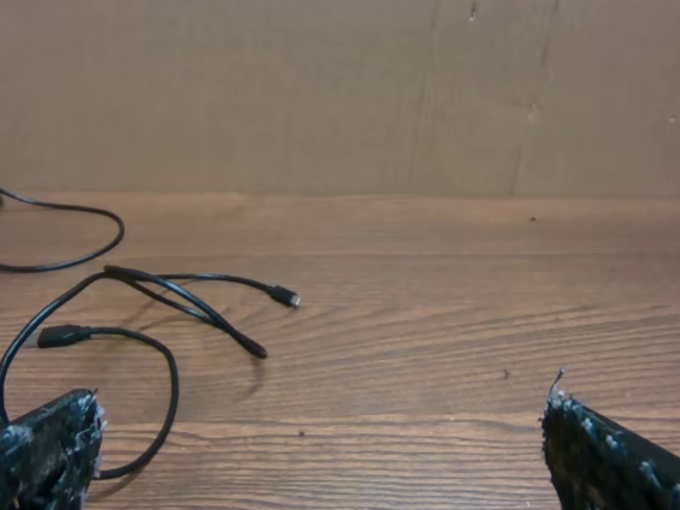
Check whether the distance from the camera to point [529, 369] exceeds 500 mm. Return a boolean.
=> False
In this picture, how far from the camera is point [471, 220] (millimeters)? A rough figure will do.
=> 570
How far is point [197, 184] from point [540, 64] (millimeters)? A rough figure will do.
=> 458
